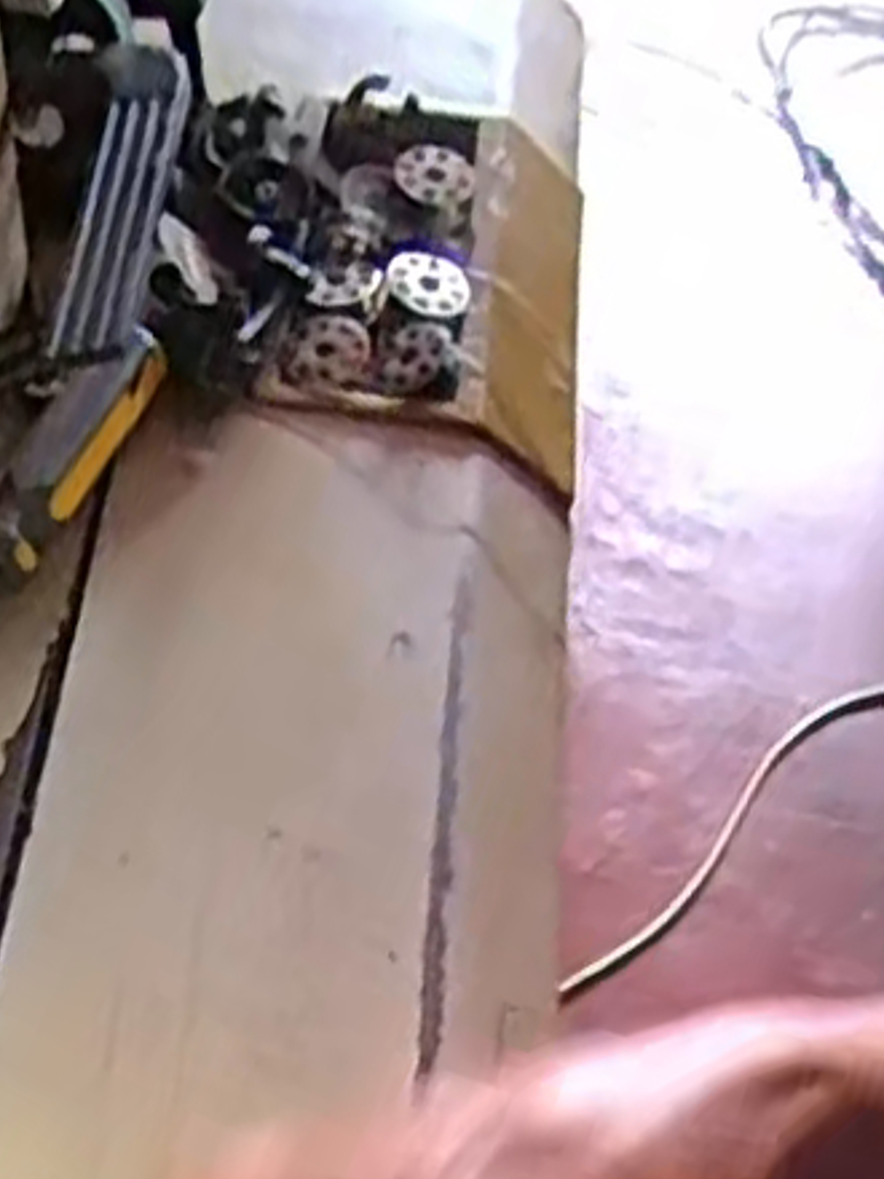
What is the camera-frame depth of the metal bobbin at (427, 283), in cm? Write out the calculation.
Edge pixels: (383, 287), (471, 287)
Real size across the line of sight ≈ 2.5 cm
Size in pixels = 471 - 383 = 88 px
Focal length ≈ 1690 px
Distance from the camera = focal length * real size / size in pixels = 1690 * 2.5 / 88 = 48.0 cm
